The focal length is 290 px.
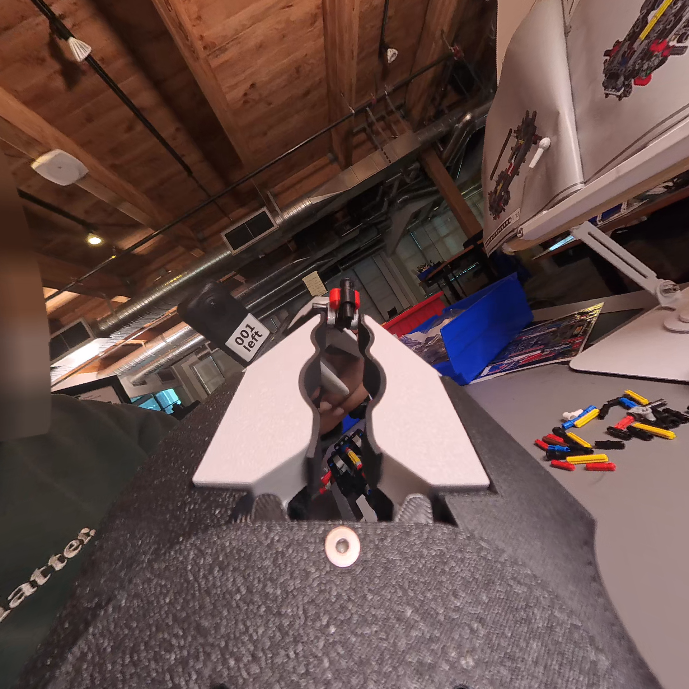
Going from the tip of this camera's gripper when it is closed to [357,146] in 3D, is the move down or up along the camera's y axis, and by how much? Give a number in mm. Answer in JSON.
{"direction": "up", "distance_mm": 2970}

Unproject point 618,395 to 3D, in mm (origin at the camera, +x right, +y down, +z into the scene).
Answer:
(236, 44, 249)

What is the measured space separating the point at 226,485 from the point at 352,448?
0.950ft

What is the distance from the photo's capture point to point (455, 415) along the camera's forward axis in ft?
0.262

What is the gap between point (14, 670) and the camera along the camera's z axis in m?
0.183

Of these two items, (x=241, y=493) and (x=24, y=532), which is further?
(x=24, y=532)

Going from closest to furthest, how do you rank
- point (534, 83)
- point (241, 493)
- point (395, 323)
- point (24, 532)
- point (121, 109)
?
point (241, 493) → point (24, 532) → point (534, 83) → point (395, 323) → point (121, 109)

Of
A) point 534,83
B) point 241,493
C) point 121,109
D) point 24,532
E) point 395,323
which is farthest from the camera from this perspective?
point 121,109

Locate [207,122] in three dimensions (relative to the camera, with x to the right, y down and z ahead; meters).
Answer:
(-1.348, -2.188, 2.854)

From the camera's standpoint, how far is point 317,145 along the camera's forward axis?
3.977m

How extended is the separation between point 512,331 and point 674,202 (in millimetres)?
1388

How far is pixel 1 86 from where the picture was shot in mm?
1868

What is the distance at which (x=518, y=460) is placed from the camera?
68 mm

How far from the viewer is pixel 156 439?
15.14 inches

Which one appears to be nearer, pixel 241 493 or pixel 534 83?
pixel 241 493

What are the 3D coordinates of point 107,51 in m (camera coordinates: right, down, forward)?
(-1.636, -2.020, 1.992)

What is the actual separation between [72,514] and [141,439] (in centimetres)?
11.7

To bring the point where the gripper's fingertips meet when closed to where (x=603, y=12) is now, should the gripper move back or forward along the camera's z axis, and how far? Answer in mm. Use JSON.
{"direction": "forward", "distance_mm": 79}

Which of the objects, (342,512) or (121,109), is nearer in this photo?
(342,512)

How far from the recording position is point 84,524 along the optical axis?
0.861 ft

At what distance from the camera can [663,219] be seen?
135.9 centimetres

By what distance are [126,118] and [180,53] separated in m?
0.694

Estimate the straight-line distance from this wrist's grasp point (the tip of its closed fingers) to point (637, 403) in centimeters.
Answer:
25.3

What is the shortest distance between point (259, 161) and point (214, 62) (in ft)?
4.223

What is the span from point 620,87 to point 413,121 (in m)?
5.168

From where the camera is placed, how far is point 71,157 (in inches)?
80.26

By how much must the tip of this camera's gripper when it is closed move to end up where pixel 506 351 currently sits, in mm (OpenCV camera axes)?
(286, 27, 360)
